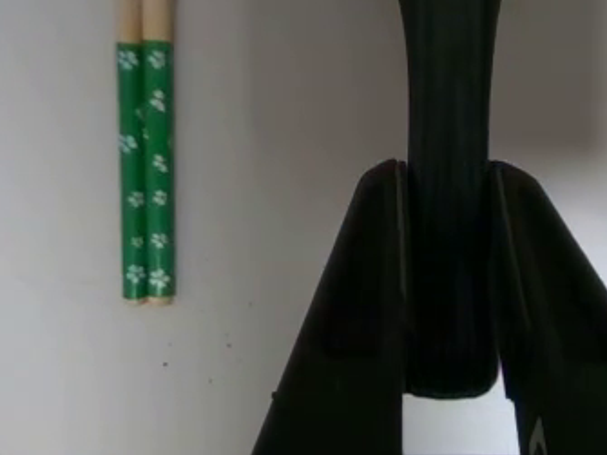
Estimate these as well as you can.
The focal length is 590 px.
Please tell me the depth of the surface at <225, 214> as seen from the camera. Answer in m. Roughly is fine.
~0.19 metres.
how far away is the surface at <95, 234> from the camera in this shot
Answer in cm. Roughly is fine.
~20 centimetres.
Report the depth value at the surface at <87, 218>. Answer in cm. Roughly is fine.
~20 centimetres.
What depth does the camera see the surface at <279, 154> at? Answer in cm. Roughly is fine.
~18 centimetres.
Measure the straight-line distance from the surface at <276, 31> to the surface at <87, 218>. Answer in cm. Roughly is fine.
~9 centimetres.
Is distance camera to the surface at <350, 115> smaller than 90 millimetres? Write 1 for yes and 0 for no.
0
